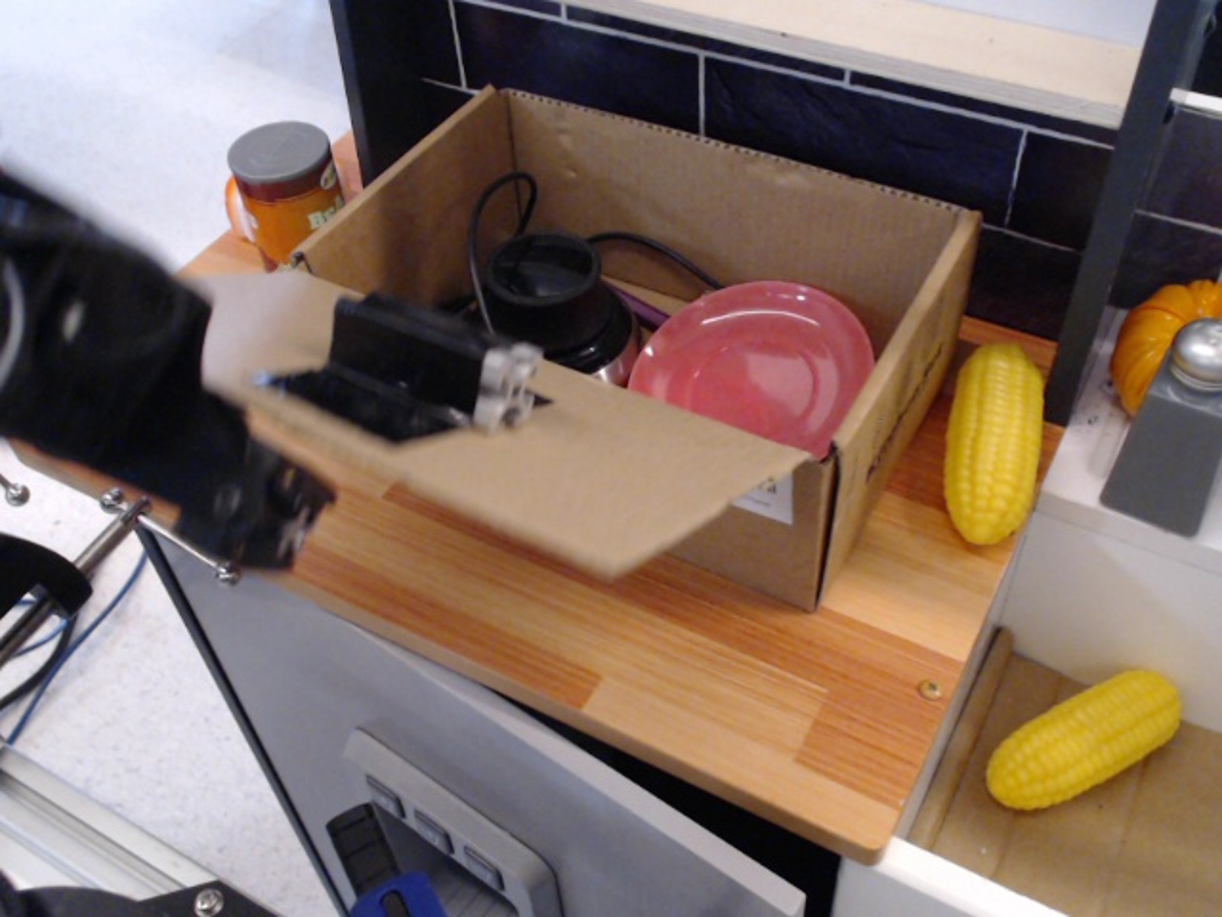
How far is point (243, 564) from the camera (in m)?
0.28
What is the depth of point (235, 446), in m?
0.28
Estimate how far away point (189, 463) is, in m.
0.26
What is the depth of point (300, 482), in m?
0.29
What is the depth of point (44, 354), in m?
0.23
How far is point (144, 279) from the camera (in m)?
0.25
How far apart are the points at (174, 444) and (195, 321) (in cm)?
2.9
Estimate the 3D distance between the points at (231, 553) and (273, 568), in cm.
2.9
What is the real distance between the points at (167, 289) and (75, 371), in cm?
2.6
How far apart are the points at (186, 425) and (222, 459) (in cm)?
1.3
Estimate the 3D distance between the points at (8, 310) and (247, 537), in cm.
7.7
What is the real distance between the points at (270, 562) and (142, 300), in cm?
7.7
